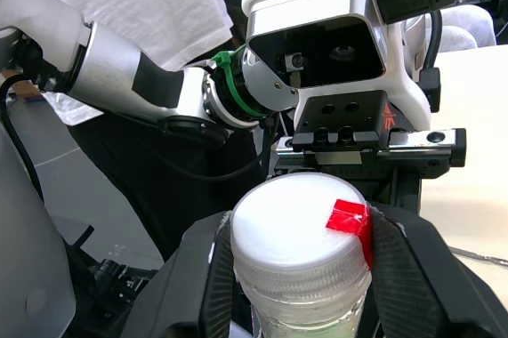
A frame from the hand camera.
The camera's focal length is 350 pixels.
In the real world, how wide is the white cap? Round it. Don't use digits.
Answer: three centimetres
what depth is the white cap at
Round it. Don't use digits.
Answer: eight centimetres
